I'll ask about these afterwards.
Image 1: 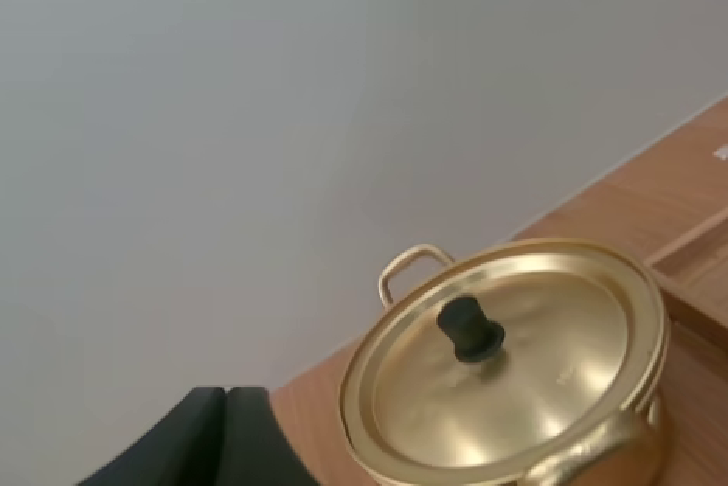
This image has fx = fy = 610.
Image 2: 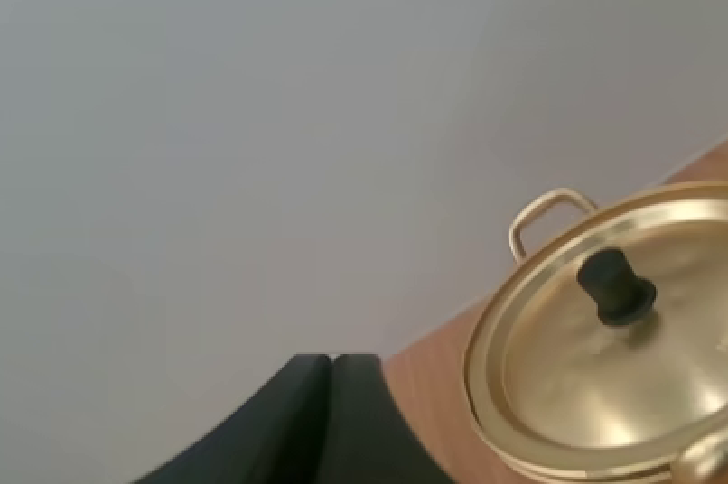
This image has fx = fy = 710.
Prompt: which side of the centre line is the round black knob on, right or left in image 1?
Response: right

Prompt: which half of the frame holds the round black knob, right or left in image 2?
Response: right

